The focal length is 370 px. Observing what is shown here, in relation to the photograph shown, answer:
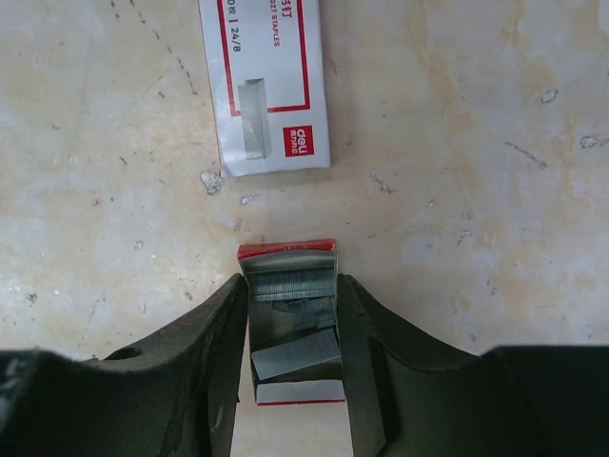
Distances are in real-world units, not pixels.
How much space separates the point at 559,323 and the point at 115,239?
187 millimetres

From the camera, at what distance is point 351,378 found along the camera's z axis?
4.13 inches

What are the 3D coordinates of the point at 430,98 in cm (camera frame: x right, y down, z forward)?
(4.6, -4.9, 13.6)

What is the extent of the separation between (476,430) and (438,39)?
0.430 ft

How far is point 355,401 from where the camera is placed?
0.100 meters

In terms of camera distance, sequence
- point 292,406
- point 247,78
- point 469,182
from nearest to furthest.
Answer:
point 247,78
point 469,182
point 292,406

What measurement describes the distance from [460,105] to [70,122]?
144 mm

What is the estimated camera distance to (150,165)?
14.1cm

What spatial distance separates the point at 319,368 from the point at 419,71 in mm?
120

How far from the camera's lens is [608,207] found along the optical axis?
0.146 metres

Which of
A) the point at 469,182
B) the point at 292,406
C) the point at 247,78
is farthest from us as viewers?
the point at 292,406

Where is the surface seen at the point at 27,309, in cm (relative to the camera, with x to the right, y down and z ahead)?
(-11.5, 3.3, 15.3)

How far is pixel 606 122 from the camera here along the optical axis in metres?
0.139

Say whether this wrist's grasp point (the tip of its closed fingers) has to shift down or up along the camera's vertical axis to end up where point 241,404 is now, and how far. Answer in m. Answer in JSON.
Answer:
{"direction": "down", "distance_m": 0.056}

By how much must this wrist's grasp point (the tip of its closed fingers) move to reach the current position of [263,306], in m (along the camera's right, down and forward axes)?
(-0.012, 0.008, -0.005)

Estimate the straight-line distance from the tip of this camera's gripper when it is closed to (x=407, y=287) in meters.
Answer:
0.046

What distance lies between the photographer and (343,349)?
120 mm

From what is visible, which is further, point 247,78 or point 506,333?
point 506,333

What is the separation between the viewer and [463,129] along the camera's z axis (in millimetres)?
139

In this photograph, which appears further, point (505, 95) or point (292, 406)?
point (292, 406)

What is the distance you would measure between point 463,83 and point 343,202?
6.2 cm

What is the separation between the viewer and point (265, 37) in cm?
11.9

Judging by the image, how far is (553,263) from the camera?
0.151 metres

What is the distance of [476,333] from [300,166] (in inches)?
4.09

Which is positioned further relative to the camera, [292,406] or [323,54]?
[292,406]

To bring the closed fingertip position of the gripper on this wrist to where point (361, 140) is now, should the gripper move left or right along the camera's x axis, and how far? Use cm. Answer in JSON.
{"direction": "right", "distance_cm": 2.5}

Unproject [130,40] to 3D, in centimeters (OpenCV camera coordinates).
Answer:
(-6.1, -6.8, 13.1)
